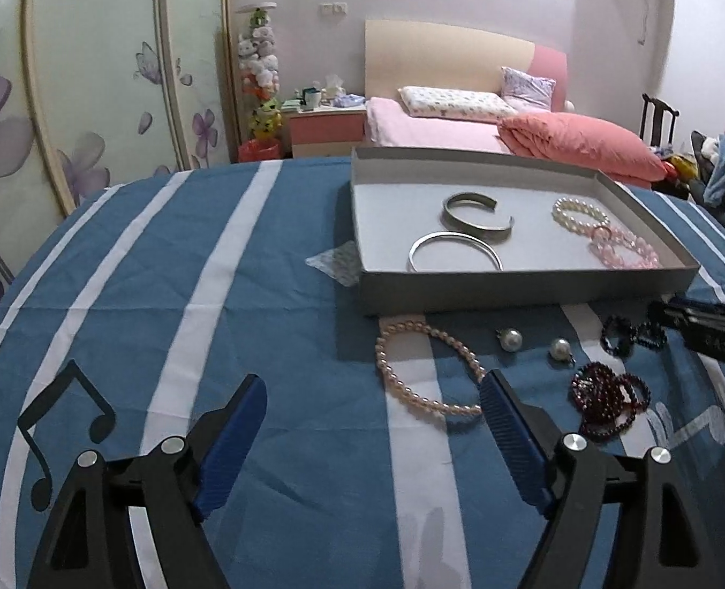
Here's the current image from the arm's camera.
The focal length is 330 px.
depth of pixel (308, 512)

4.5 inches

Give me the depth of the nightstand @ (327, 127).

67.6 inches

What's the depth to the blue cloth @ (279, 285)?

8.5 inches

